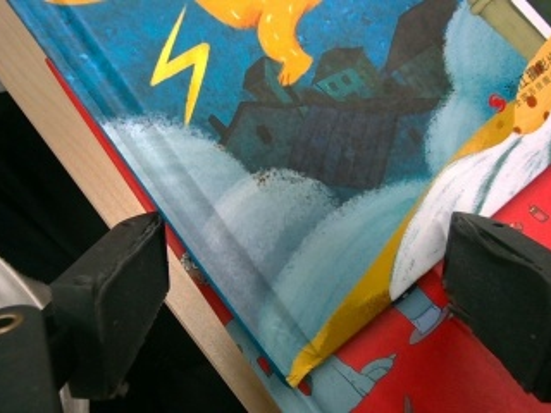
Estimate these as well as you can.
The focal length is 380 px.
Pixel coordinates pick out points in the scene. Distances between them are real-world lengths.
> Distance of the spot at pixel (541,322) relative to the spot at pixel (544,255)?
0.013 m
> Find the depth of the spot at pixel (544,255).
A) 0.162 m
B) 0.107 m
C) 0.071 m
C) 0.071 m
> Give me the depth of the spot at pixel (35,193).
A) 0.384 m
B) 0.612 m
C) 0.151 m
D) 0.241 m
D) 0.241 m
> What's the distance from my viewpoint to the spot at pixel (443,169)?
A) 0.066 m
B) 0.112 m
C) 0.191 m
D) 0.038 m
B) 0.112 m
> How far back from the spot at pixel (541,322) is the spot at pixel (393,184) along the optical axis?
A) 0.043 m
B) 0.021 m
C) 0.090 m
A) 0.043 m
> What's the z-distance of the spot at pixel (247,212) from the camera?
A) 0.067 m
B) 0.103 m
B) 0.103 m
> Looking at this photo, what's the depth of the spot at pixel (477,140)?
A) 0.215 m
B) 0.115 m
B) 0.115 m
